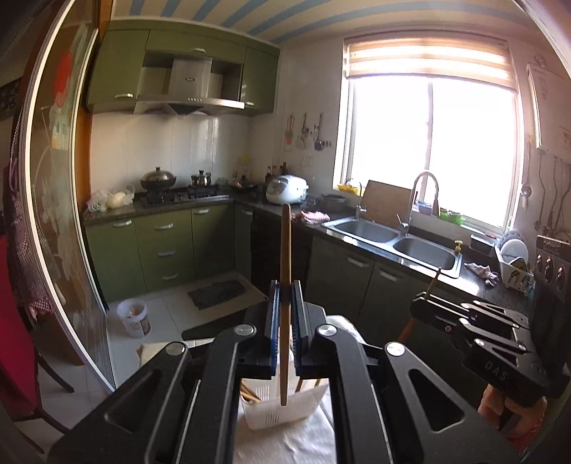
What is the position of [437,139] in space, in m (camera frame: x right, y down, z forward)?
(1.042, -0.638, 1.120)

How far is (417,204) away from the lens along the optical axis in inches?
49.67

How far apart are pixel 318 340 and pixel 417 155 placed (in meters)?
1.62

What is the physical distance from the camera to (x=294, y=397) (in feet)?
0.84

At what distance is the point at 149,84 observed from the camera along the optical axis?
53.90 inches

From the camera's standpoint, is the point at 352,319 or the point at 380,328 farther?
the point at 352,319

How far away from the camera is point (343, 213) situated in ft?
5.20

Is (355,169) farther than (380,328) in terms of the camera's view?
Yes

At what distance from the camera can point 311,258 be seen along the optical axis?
1.28 m

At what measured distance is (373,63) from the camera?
124.7cm

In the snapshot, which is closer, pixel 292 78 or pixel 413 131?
pixel 413 131

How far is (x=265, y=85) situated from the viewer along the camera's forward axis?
5.906 feet

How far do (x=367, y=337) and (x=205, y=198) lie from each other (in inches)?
61.01

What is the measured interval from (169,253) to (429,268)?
1.74 metres

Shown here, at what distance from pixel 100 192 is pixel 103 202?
3.87 inches

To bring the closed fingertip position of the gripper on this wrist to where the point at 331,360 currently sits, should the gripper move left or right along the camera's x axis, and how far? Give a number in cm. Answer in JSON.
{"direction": "right", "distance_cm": 1.8}

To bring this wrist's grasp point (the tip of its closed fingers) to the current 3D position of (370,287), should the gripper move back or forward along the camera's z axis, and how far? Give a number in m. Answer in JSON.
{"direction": "forward", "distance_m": 0.866}

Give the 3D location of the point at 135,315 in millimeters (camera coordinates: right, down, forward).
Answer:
(-1071, 587, 1238)

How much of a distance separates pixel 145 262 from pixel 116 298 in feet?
1.41

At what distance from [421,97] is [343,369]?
5.741 ft

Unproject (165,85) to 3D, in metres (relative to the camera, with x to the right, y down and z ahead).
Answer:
(-1.079, -1.357, 1.452)

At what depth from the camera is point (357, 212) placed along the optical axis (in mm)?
1465

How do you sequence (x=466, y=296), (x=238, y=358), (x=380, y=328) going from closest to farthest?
(x=238, y=358), (x=466, y=296), (x=380, y=328)

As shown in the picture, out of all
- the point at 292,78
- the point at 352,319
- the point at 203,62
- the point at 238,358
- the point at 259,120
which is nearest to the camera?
the point at 238,358

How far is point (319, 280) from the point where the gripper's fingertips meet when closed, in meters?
1.17

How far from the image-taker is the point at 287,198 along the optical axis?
1635mm

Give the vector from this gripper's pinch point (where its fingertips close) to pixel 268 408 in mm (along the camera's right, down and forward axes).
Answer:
(-22, 225, 120)
